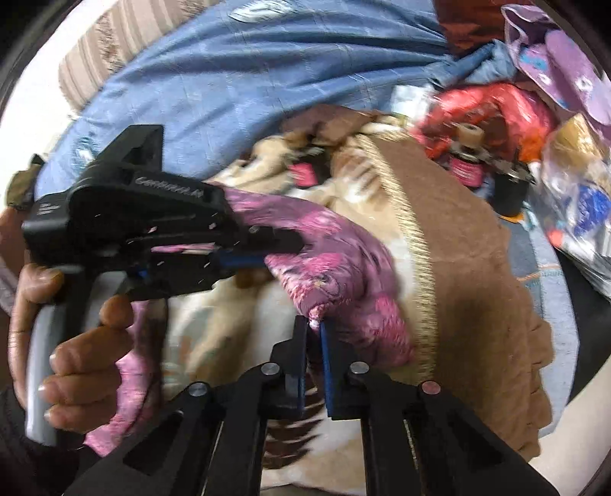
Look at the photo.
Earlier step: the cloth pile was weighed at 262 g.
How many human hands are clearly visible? One human hand is clearly visible.
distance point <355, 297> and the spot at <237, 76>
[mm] 461
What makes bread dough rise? Yeast
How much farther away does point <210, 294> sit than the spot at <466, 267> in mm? 79
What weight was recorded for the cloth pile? 262 g
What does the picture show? A hand holds a black and grey gripper device near a pink patterned cloth, with black gripper jaws in front and piled fabrics and small items behind.
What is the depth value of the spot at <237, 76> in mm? 335
